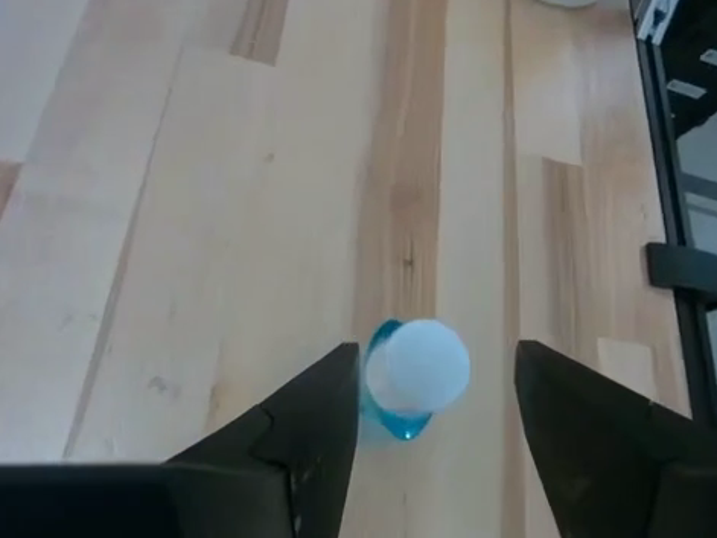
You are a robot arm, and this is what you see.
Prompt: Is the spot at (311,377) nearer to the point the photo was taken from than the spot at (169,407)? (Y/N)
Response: Y

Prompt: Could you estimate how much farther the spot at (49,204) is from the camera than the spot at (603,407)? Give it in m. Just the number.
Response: 0.133

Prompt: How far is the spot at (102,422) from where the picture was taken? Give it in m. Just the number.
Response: 0.181

